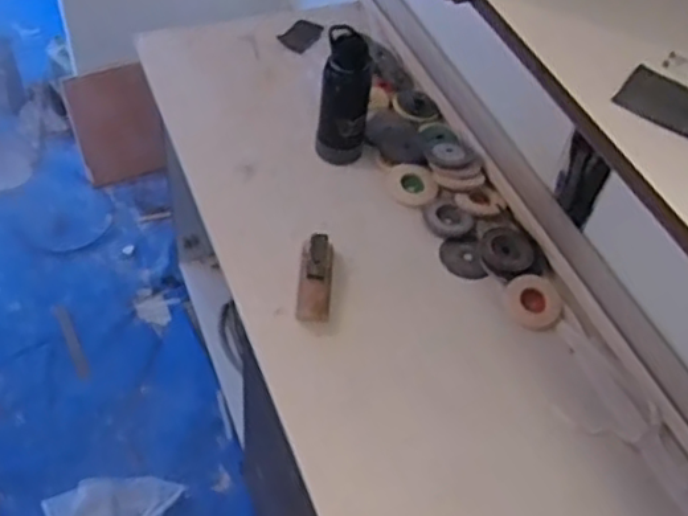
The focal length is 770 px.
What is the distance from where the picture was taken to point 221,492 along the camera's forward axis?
1.990 metres

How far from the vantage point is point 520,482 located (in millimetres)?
1150

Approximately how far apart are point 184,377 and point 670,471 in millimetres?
1452

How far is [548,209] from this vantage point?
1429 mm

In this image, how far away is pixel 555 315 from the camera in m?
1.316

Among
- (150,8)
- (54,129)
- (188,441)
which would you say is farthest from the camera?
(54,129)

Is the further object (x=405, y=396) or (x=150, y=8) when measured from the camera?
(x=150, y=8)

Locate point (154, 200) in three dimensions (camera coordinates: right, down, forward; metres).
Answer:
(-0.657, -0.199, 2.676)

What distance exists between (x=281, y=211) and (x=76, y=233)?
1342mm

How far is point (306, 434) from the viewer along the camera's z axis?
1115 millimetres

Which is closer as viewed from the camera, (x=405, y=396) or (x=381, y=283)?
(x=405, y=396)

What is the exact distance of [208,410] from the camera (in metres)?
2.218

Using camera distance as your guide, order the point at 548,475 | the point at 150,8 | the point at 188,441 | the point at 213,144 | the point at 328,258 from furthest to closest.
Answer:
the point at 150,8
the point at 188,441
the point at 213,144
the point at 328,258
the point at 548,475

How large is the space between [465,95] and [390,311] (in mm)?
566

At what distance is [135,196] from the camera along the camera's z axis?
269.0 centimetres

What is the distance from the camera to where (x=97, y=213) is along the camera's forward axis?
260.9 cm

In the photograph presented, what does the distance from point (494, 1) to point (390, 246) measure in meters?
0.664

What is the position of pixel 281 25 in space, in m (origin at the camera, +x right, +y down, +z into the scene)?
(-0.145, -0.533, 1.794)

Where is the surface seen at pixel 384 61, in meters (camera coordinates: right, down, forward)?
(0.088, -0.427, 1.700)

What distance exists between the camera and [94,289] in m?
2.374

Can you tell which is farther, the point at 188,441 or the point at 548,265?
the point at 188,441

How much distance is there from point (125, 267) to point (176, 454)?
659mm

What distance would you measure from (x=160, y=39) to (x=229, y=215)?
20.97 inches
